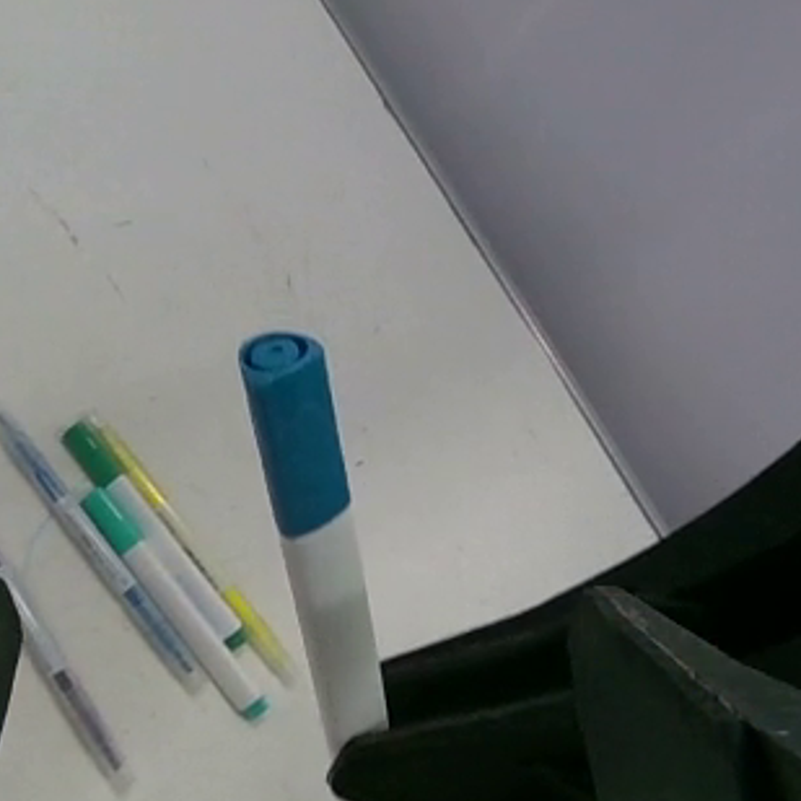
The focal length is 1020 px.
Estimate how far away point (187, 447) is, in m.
0.486
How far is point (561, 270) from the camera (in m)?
0.700
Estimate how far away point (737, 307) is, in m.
0.631
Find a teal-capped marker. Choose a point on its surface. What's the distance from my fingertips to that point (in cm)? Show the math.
Where the fingertips would meet: at (288, 606), depth ~ 14.9 cm
Teal-capped marker: at (117, 527), depth ~ 44.3 cm
Forward = object depth - fingertip depth = 44.3 - 14.9 = 29.4 cm
Right of the fingertips ~ -8.5 cm
Down from the fingertips ~ -0.1 cm
Straight-line distance = sqrt(forward**2 + right**2 + down**2) = sqrt(29.4**2 + (-8.5)**2 + (-0.1)**2) = 30.6 cm
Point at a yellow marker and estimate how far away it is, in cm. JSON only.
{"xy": [260, 636], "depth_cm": 46.6}
